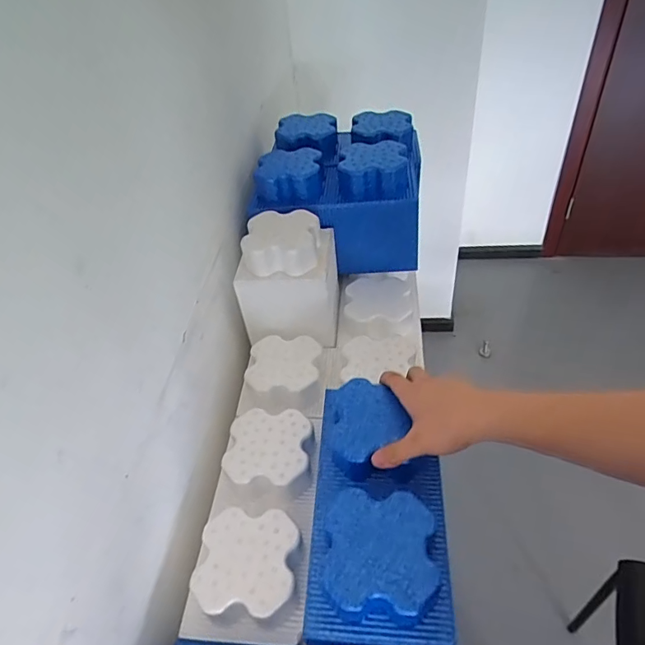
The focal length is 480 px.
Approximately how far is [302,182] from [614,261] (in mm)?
2126

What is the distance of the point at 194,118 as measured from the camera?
71.4 cm

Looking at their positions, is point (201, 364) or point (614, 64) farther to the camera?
point (614, 64)

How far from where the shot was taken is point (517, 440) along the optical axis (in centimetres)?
49.7

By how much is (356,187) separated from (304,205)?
0.309 ft

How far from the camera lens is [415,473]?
58.1 centimetres

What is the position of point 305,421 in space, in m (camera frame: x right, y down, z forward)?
(-0.024, 0.141, 0.680)

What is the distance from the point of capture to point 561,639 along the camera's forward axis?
1.39 meters

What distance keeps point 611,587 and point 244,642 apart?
3.035 feet

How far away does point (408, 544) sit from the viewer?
0.48 m

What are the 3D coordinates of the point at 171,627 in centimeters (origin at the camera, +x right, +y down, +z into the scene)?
(-19.1, 38.5, 60.5)

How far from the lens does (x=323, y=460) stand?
1.981ft

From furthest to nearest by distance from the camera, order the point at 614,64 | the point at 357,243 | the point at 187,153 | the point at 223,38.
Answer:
the point at 614,64, the point at 223,38, the point at 357,243, the point at 187,153

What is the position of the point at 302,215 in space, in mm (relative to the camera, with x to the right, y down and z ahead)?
(-33, -176, 784)

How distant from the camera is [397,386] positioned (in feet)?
1.91

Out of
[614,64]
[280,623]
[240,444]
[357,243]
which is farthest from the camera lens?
[614,64]

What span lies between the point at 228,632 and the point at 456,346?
1.68 metres

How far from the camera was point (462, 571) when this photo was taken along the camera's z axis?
1.51 meters

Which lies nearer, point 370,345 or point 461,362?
point 370,345

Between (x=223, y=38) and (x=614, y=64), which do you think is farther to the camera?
(x=614, y=64)

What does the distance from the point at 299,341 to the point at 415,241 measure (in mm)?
276

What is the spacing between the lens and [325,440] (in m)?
0.61

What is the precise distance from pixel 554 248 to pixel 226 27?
1822mm
